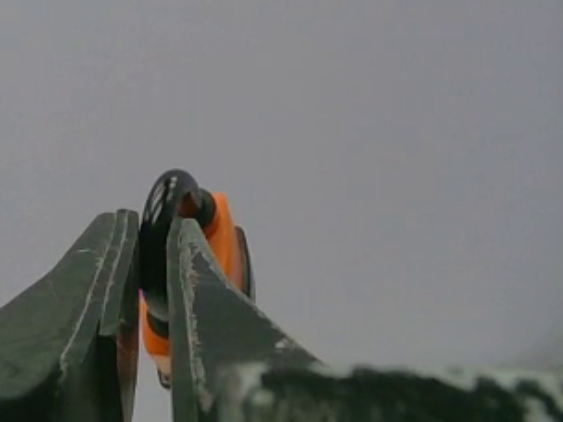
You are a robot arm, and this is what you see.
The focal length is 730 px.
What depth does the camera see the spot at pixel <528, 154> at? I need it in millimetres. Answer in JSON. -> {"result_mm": 954}
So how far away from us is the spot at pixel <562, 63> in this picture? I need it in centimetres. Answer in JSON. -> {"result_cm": 94.5}
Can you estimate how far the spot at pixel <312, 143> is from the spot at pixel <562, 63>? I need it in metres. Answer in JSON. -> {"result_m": 0.370}
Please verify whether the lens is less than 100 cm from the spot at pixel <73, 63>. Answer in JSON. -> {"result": true}
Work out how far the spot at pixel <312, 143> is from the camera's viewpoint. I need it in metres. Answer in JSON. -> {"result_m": 0.788}
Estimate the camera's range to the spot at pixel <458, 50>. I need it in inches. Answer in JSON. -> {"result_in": 33.8}
